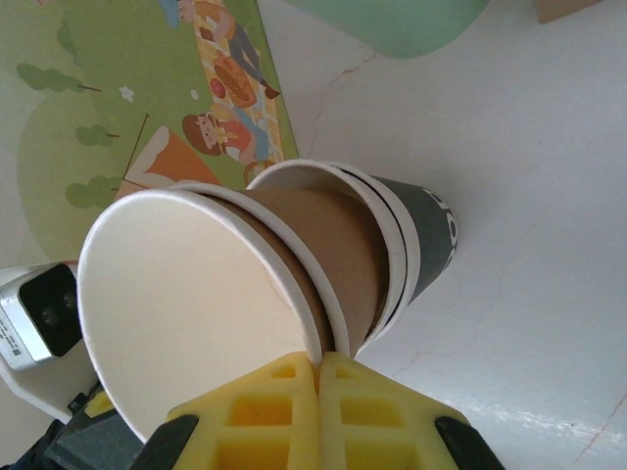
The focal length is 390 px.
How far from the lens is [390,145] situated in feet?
0.88

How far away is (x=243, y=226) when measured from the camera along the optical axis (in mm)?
87

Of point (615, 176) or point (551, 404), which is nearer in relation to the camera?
point (615, 176)

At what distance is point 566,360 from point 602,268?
57 millimetres

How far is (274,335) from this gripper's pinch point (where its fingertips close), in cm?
6.5

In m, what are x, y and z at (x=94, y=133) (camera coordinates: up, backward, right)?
(0.051, -0.192, -0.109)

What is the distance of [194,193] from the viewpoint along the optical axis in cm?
9.3

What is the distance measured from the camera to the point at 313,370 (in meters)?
0.08

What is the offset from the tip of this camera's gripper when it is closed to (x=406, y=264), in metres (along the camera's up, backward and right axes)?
(0.022, -0.052, 0.034)

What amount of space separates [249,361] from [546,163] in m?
0.19

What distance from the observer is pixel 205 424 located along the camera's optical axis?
6.1cm

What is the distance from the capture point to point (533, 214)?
8.63 inches

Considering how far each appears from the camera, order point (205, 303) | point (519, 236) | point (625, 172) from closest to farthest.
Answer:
point (205, 303) < point (625, 172) < point (519, 236)

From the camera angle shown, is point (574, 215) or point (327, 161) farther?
point (327, 161)

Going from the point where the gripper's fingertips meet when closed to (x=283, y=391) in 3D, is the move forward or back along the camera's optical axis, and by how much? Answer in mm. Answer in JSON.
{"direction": "back", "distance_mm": 21}

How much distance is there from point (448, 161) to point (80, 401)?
253 millimetres

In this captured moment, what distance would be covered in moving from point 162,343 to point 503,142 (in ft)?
0.69

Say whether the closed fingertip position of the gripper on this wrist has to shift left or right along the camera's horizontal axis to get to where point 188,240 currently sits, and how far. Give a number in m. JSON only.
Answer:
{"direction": "left", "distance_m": 0.044}

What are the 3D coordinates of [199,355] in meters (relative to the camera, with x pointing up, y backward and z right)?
(-0.045, -0.143, -0.042)

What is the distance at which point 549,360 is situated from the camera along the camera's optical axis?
223mm

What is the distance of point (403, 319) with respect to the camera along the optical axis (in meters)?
0.28

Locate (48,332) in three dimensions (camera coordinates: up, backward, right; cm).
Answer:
(-4.9, -19.1, -13.2)

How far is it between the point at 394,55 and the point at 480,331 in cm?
18.8

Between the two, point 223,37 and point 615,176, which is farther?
point 223,37

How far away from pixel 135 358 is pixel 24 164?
103mm

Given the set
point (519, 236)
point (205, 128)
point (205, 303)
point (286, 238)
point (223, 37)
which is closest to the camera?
point (286, 238)

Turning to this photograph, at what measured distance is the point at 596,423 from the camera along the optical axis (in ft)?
0.70
